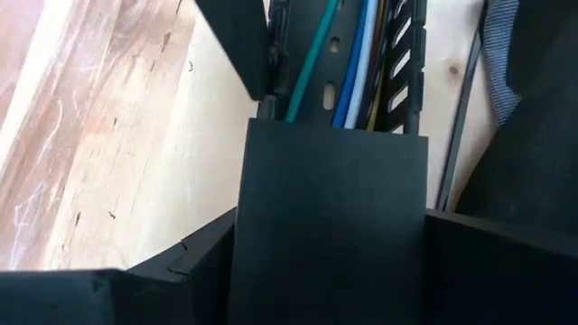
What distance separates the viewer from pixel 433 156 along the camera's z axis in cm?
12.9

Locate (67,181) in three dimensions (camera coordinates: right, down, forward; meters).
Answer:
(-0.107, 0.008, 0.141)

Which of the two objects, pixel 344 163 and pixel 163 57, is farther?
pixel 163 57

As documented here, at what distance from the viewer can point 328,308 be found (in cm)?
7.4

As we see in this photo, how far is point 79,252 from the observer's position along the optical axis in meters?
0.134

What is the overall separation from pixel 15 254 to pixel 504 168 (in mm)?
217

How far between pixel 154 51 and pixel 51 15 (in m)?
0.065

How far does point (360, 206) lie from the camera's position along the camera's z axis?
7.8 centimetres

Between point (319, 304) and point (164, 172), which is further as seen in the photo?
point (164, 172)

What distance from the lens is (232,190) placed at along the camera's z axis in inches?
5.27

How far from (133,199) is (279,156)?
0.304 feet

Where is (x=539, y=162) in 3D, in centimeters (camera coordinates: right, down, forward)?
(9.5, -0.2, 11.0)

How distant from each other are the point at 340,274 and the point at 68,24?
0.187m

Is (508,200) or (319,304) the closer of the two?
(319,304)

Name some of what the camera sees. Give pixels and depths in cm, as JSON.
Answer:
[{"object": "flat black cover", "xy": [333, 208], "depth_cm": 7.8}]

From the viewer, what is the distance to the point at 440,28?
0.456ft

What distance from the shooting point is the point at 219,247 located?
70mm

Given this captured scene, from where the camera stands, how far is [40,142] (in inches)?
5.74
